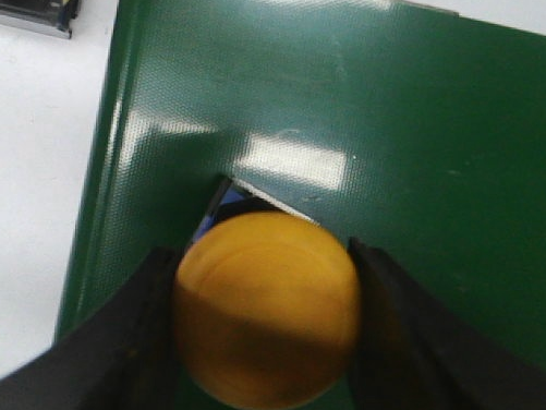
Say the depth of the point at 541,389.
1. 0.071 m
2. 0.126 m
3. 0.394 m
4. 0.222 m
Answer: 1.
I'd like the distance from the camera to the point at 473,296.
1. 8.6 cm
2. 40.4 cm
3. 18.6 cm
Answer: 3.
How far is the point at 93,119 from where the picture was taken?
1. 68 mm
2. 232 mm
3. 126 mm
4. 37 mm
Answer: 2.
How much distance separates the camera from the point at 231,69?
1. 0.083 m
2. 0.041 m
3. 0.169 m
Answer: 3.
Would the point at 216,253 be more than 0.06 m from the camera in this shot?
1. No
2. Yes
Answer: 2.
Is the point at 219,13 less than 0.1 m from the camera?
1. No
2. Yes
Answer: 1.
